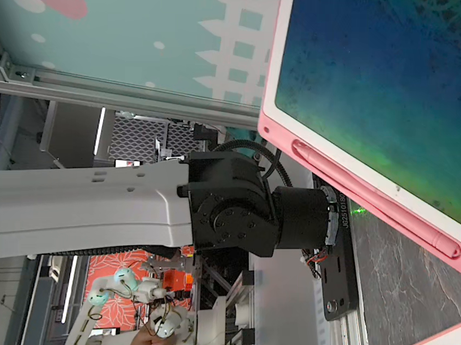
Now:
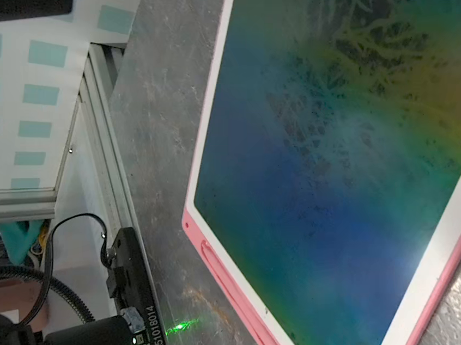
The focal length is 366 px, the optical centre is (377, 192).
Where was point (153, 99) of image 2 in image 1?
hidden
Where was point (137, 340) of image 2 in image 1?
[330, 208]
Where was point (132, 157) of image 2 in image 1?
hidden
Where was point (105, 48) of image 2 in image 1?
out of view
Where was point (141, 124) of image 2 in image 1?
hidden
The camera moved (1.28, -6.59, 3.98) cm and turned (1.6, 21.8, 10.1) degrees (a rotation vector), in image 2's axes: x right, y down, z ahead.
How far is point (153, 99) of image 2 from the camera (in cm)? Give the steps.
Match in image 1: hidden, so can't triangulate
Depth by eye ~ 30.0 cm
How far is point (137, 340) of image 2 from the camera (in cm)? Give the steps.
Match in image 1: (330, 208)
Lens distortion: small, but non-square pixels can throw off triangulation
Depth by eye ~ 29.8 cm
